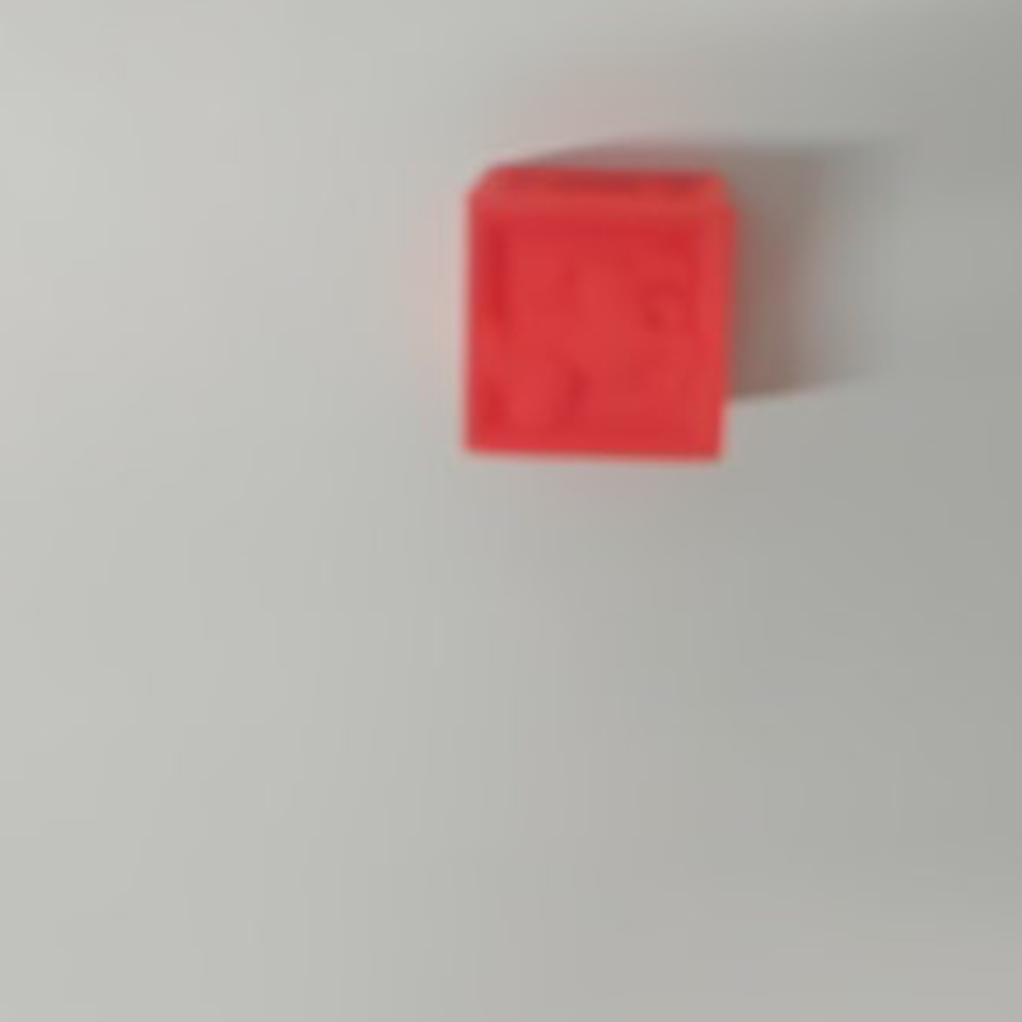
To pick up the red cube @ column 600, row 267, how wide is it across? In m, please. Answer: 0.052 m
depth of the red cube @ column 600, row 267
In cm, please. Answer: 35.7 cm
